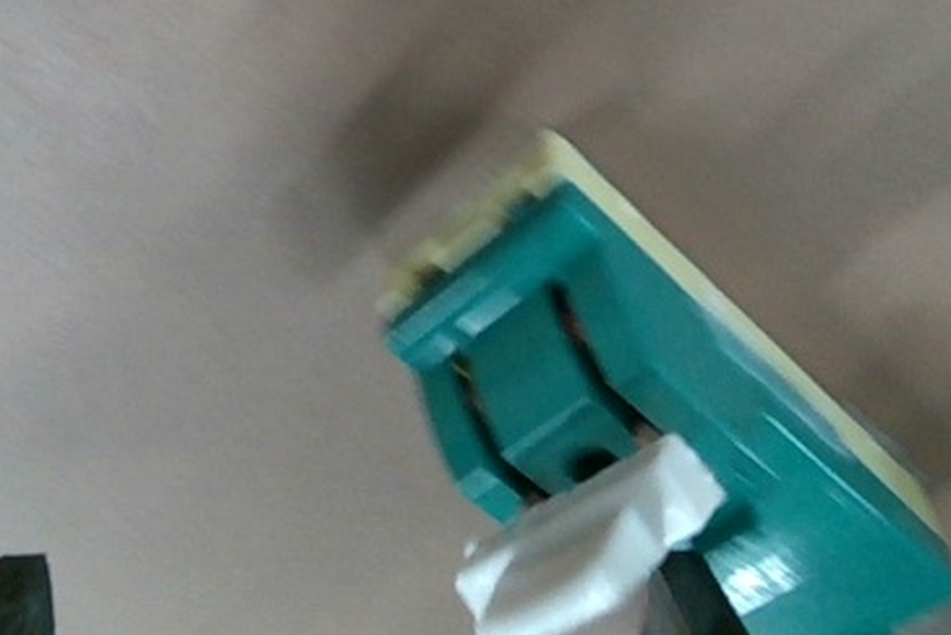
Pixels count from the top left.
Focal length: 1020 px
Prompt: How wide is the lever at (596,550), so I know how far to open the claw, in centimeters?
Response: 1.9 centimeters or so.

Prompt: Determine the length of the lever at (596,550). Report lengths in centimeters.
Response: It's 4.2 centimeters long.

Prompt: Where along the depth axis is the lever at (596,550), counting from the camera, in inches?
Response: The lever at (596,550) sits about 5.6 inches away.

